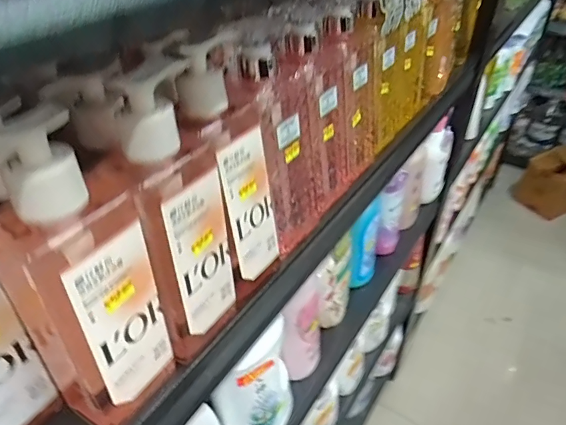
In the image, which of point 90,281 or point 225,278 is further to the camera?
point 225,278

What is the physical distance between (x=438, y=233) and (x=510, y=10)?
2.234ft

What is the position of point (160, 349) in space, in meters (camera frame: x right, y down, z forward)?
(-0.088, 0.099, 0.322)

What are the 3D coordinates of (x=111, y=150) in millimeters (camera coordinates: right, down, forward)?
(-111, -40, 290)

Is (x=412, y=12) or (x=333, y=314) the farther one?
(x=333, y=314)

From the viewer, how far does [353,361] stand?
103.3 cm

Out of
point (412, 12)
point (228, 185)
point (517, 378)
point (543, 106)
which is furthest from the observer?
point (543, 106)

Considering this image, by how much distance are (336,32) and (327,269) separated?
0.361 meters

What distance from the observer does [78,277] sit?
0.236 metres

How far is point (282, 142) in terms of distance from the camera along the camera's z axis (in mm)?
397

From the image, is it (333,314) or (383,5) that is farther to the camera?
(333,314)

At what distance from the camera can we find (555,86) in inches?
94.66

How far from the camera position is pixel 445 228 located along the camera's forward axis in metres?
1.459

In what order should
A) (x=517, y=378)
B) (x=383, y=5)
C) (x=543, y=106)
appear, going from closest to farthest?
(x=383, y=5) → (x=517, y=378) → (x=543, y=106)

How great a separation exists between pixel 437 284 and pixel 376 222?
1049mm

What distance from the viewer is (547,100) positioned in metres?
2.428

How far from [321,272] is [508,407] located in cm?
197.2

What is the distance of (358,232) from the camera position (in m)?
0.794

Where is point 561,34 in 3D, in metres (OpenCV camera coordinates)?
(1.363, -0.868, 2.186)

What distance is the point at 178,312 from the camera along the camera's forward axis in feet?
1.050

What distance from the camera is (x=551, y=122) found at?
248.7 centimetres

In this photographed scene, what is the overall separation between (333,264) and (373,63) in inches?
12.50

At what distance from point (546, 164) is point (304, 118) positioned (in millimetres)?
2296
